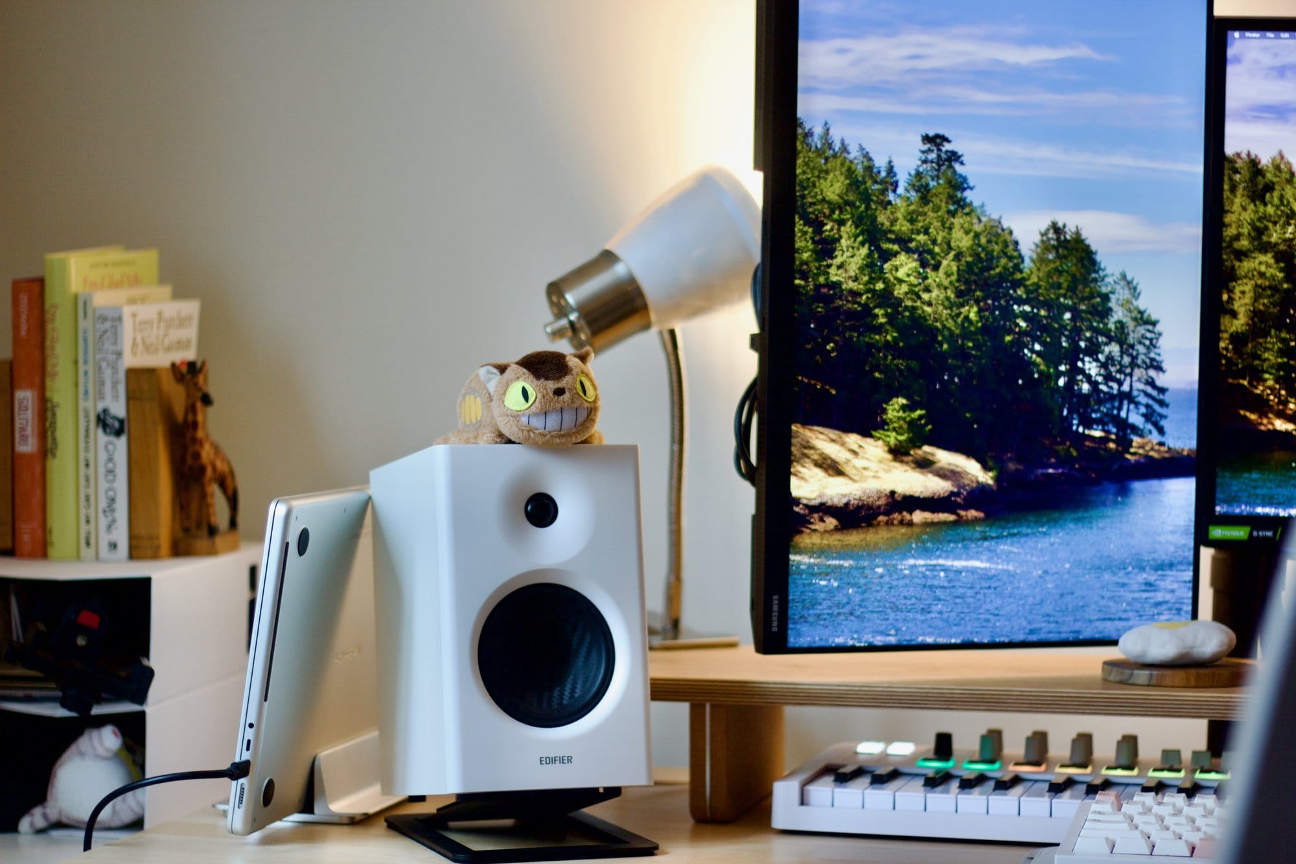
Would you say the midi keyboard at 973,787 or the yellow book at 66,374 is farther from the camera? The yellow book.
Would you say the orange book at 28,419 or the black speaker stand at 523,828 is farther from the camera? The orange book.
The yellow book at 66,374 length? 0.25 m.
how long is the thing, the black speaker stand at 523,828 0.17 m.
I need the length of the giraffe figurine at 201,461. 0.15 m.
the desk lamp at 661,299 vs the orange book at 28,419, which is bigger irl The desk lamp.
